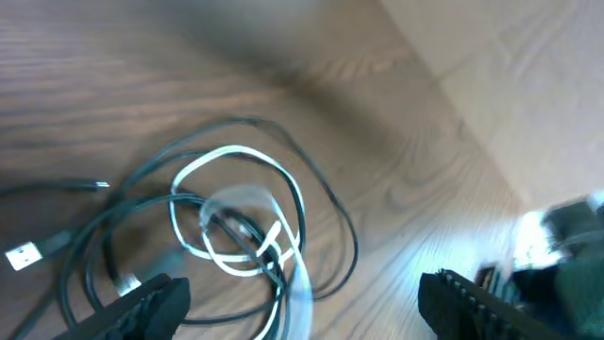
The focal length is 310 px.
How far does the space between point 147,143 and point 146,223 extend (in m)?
0.07

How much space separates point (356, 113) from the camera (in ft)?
1.61

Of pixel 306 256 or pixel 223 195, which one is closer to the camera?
pixel 223 195

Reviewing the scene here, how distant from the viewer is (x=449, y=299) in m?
0.08

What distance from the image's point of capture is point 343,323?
30.7cm

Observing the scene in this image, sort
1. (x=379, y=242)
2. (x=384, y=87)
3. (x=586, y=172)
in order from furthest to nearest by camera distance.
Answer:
(x=586, y=172), (x=384, y=87), (x=379, y=242)

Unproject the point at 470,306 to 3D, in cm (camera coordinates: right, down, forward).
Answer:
(4.1, 3.4, 7.6)

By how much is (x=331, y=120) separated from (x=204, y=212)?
0.791 ft

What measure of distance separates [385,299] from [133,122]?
32.4 centimetres

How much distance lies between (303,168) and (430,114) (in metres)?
0.42

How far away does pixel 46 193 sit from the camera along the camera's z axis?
0.21m

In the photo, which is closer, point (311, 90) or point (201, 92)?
point (201, 92)

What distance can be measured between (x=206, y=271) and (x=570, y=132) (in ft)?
2.53

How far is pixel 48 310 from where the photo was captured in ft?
0.61

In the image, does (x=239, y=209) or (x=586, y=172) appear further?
(x=586, y=172)

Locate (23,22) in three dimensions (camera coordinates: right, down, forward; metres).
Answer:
(-0.230, -0.121, 0.248)

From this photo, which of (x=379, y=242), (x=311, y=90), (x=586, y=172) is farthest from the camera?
(x=586, y=172)

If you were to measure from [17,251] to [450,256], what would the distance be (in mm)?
505

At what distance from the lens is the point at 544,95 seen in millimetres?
643

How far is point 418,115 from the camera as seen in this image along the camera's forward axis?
0.63 m

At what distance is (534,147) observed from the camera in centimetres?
69.0

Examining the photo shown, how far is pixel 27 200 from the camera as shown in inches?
7.96

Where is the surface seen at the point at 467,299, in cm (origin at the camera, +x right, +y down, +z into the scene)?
(4.1, 3.3, 7.7)
